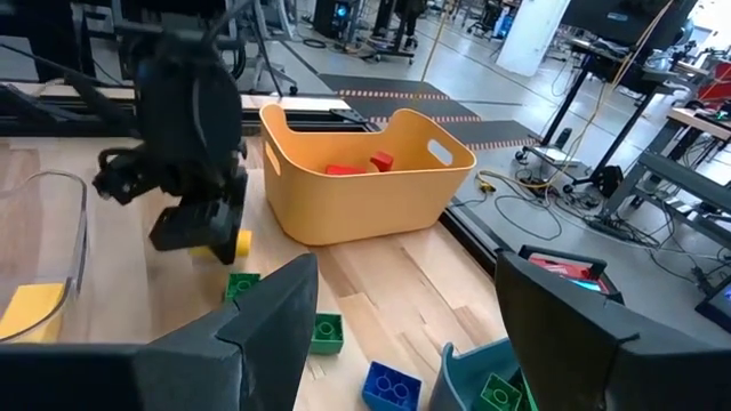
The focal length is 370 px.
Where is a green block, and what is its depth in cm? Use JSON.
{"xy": [326, 346], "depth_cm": 33.7}
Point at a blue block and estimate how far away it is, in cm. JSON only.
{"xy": [392, 388], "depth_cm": 31.4}
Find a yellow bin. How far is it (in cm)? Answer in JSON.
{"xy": [334, 209], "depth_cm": 41.1}
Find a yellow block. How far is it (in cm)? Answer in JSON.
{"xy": [37, 297], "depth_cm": 28.8}
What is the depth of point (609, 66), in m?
2.561
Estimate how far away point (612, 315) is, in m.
0.067
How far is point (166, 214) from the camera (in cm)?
29.0
